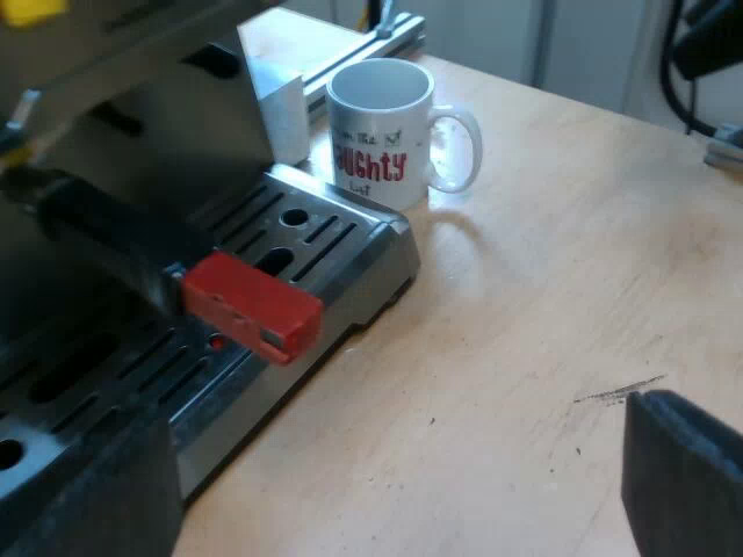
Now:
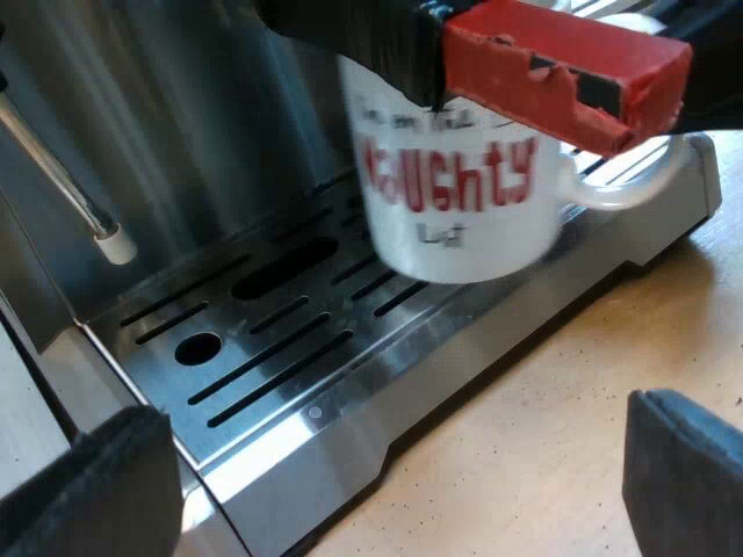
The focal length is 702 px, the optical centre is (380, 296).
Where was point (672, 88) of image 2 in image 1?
[313, 328]
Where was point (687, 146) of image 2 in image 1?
[392, 228]
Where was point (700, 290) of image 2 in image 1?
[408, 334]
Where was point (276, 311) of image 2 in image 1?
[73, 410]
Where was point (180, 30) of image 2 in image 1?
out of view
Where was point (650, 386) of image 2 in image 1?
[372, 420]
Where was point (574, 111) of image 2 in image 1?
[260, 343]
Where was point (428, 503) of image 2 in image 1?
[217, 540]
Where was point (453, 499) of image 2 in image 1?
[236, 533]
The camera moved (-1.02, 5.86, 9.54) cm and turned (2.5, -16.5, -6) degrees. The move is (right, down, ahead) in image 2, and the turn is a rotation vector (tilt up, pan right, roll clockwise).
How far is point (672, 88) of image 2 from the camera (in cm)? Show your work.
Match in image 1: (313, 328)
Lens distortion: small
With the camera's turn undone = (313, 328) rotated by (-2.5, 16.5, 6) degrees = (512, 363)
Parallax in y = 363 - 88 = 275 px
Pixels from centre = 363 - 296 = 67 px
Depth = (focal length * move down - pixels from centre * move ahead) / parallax = (702 * 5.86 - 67 * 9.54) / 275 = (4113.72 - 639.18) / 275 = 3474.54 / 275 = 12.6 cm
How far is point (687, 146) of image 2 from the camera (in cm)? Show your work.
Match in image 1: (392, 228)
Lens distortion: small
With the camera's turn undone = (392, 228) rotated by (-2.5, 16.5, 6) degrees = (606, 269)
Parallax in y = 269 - 146 = 123 px
Pixels from centre = 269 - 296 = -27 px
Depth = (focal length * move down - pixels from centre * move ahead) / parallax = (702 * 5.86 - (-27) * 9.54) / 123 = (4113.72 - (-257.58)) / 123 = 4371.3 / 123 = 35.5 cm
